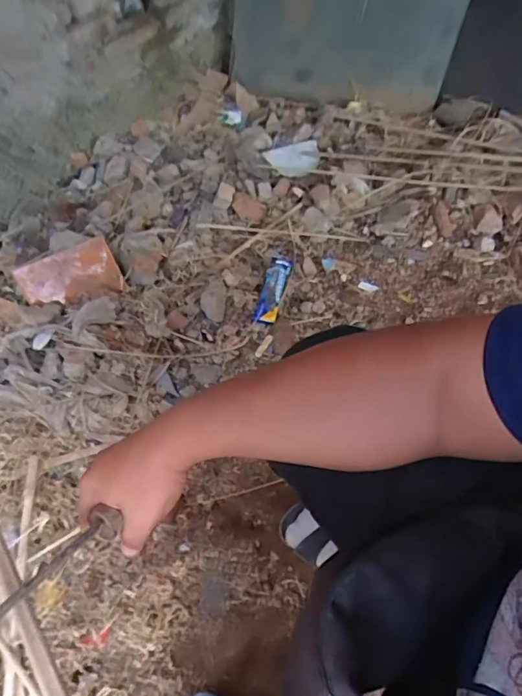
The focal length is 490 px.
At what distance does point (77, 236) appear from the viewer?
1083 mm

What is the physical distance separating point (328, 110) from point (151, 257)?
83.7cm

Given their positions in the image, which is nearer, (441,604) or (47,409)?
(441,604)

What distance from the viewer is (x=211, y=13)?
66.21 inches

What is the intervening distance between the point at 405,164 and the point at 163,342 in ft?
2.54

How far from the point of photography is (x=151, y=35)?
153.4 centimetres

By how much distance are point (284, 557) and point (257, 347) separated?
409mm

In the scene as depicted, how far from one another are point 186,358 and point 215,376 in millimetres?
71

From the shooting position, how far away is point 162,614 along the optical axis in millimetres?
735

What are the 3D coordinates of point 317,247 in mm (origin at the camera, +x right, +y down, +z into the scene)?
(137, -244, 1183)

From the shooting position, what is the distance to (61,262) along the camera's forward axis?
102.7cm

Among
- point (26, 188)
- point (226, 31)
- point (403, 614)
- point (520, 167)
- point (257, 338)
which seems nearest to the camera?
point (403, 614)

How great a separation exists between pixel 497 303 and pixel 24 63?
4.086ft

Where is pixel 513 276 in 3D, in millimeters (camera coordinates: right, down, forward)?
(543, -154, 1054)

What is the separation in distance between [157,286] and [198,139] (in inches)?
25.84

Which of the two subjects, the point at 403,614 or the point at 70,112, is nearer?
the point at 403,614

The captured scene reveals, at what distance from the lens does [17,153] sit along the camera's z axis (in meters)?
1.28

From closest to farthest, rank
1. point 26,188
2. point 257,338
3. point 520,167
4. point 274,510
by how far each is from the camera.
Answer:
point 274,510 < point 257,338 < point 520,167 < point 26,188

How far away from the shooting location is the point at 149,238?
1.11 metres

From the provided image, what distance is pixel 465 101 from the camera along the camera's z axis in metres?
1.36

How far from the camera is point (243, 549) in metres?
0.78

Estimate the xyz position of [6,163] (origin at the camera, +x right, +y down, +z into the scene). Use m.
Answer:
(-0.661, -0.478, 1.268)

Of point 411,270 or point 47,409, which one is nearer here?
point 47,409
